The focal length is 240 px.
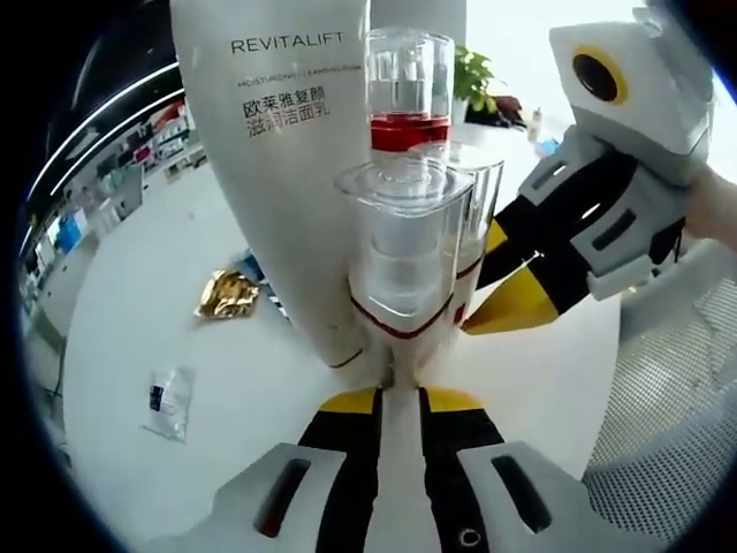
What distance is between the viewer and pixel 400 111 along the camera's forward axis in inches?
2.70

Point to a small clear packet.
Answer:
(169, 401)

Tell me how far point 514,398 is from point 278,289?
0.467ft

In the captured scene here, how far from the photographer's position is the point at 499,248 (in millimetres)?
116

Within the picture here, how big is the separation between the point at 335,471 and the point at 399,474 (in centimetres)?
7.2

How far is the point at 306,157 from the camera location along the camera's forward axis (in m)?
0.052

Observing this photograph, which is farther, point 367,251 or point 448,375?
point 448,375

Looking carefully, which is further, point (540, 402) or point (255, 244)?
point (540, 402)

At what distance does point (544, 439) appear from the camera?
10.3cm

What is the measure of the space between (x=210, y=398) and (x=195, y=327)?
7.4 cm

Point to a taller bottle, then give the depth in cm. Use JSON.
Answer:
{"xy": [409, 98], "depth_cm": 6.6}

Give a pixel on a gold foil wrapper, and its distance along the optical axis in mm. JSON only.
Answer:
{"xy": [227, 293], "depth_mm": 186}

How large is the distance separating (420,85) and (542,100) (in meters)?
2.274

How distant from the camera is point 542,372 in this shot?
0.443ft

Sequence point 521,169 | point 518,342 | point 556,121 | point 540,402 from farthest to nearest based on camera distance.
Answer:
point 556,121 → point 521,169 → point 518,342 → point 540,402

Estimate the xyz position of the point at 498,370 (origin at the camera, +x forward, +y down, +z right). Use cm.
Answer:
(14.0, 5.6, 6.9)

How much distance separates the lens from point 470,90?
0.605 m

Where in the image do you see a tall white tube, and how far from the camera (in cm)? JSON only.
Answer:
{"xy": [278, 151], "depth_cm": 4.6}

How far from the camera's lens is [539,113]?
0.992 metres

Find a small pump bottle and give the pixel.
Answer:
(397, 259)

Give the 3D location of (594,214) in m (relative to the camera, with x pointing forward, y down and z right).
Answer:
(0.078, -0.030, 0.091)

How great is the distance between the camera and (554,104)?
4.112 ft
